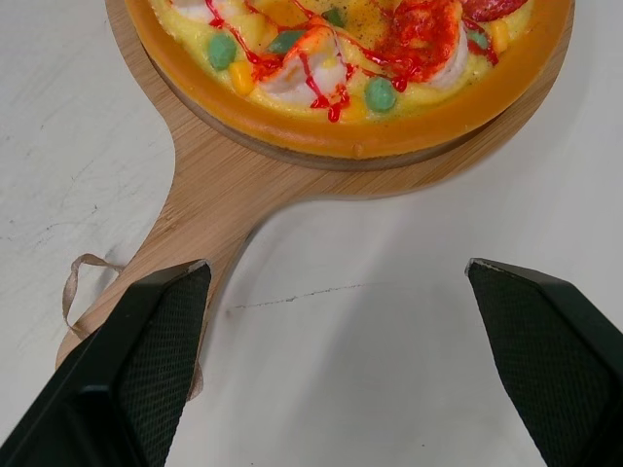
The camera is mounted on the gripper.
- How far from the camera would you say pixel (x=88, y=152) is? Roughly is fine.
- 15cm
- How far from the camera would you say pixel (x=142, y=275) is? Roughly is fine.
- 13cm
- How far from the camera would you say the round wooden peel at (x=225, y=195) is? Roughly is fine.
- 14cm
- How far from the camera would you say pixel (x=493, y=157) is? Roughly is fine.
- 15cm
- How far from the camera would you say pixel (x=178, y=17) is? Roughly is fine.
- 13cm
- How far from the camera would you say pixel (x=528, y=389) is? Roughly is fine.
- 8cm
